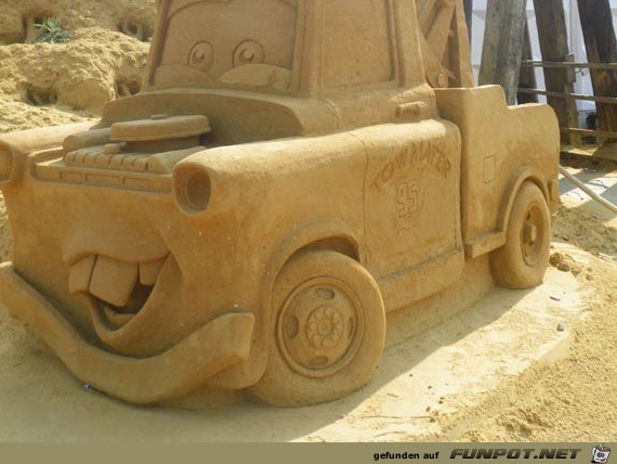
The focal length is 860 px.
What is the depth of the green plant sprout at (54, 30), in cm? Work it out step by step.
Opposite edges: (34, 35), (71, 35)
Physical size ≈ 30.3 cm
Size in the image = 71 - 34 = 37 px
Distance = focal length · physical size / size in the image = 860 · 30.3 / 37 = 704.3 cm
